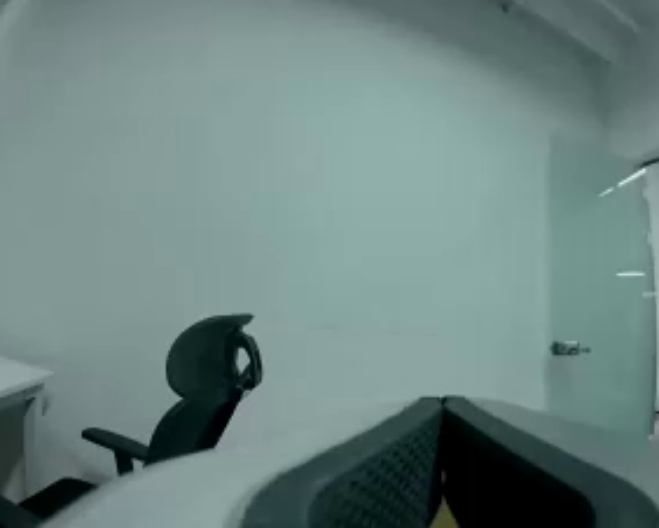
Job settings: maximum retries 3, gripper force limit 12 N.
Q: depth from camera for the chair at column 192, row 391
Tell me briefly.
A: Estimated at 73 cm.
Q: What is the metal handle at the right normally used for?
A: Opening and closing a door.
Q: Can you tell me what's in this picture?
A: It shows a room with a large plain pale wall, a black office chair, part of a white desk at the left and a glass door at the right, with dark gripper parts at the bottom.
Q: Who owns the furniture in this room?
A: The photo doesn't show who owns it, so I can't tell.
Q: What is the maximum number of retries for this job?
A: 3 retries.
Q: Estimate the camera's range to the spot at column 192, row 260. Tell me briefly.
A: It's roughly 153 cm from the lens.
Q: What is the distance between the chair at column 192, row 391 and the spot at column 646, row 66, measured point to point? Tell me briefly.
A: The distance is about 355 cm.
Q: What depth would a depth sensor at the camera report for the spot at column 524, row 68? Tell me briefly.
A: About 210 cm from the camera.
